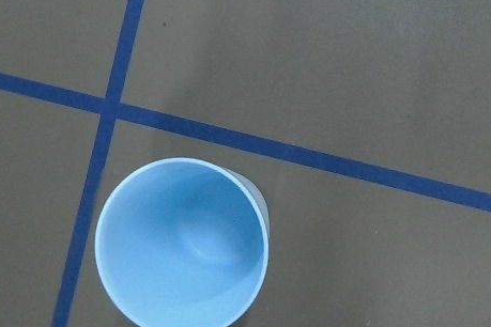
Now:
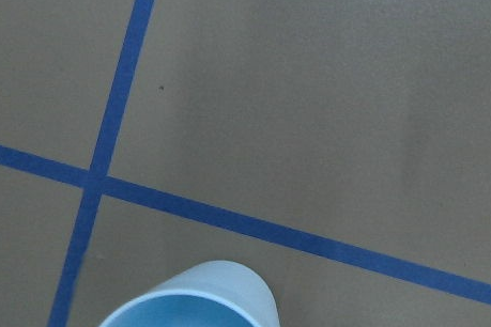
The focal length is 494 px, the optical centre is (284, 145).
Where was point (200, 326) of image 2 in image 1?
[203, 229]
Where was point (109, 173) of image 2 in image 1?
[122, 100]
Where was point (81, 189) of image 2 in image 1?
[98, 115]
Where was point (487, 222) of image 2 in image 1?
[451, 130]
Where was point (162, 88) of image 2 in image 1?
[165, 24]
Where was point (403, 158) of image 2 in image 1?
[376, 77]
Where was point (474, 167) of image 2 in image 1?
[438, 82]
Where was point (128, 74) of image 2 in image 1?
[136, 14]
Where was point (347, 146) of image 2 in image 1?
[326, 68]
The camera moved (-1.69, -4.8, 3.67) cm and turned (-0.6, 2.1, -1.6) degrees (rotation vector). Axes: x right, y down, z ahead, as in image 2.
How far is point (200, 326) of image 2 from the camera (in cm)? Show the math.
Match in image 1: (203, 229)
Lens distortion: small
Without the rotation = (203, 229) rotated by (0.6, -2.1, 1.6) degrees = (182, 222)
Shift in y = 222 - 326 = -104 px
Pixels from centre = 222 - 145 = 77 px
Depth = (focal length × move down - pixels from centre × move ahead) / shift = (494 × (-4.8) - 77 × 3.67) / (-104) = (-2371.2 - 282.59) / (-104) = -2653.79 / (-104) = 25.5 cm
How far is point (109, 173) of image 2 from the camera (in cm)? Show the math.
Match in image 1: (122, 100)
Lens distortion: small
Without the rotation = (122, 100) rotated by (0.6, -2.1, 1.6) degrees = (103, 89)
Shift in y = 89 - 173 = -84 px
Pixels from centre = 89 - 145 = -56 px
Depth = (focal length × move down - pixels from centre × move ahead) / shift = (494 × (-4.8) - (-56) × 3.67) / (-84) = (-2371.2 - (-205.52)) / (-84) = -2165.68 / (-84) = 25.8 cm
